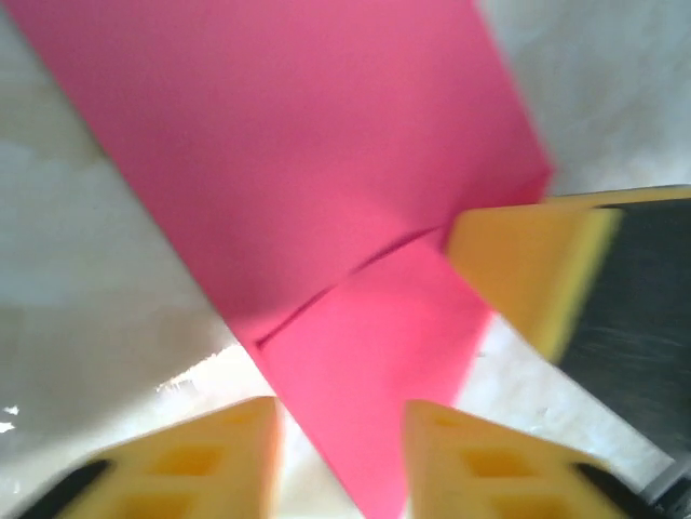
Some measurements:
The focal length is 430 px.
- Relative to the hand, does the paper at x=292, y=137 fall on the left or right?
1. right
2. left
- 2. left
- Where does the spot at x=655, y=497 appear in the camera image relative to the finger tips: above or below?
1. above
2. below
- 2. below
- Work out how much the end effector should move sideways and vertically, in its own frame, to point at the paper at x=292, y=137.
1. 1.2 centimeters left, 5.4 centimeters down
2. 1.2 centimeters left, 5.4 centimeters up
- 2. 1.2 centimeters left, 5.4 centimeters up
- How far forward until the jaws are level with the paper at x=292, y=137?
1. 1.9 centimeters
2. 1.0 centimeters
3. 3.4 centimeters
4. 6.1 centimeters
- 3. 3.4 centimeters
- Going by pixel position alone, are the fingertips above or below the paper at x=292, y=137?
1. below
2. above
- 1. below
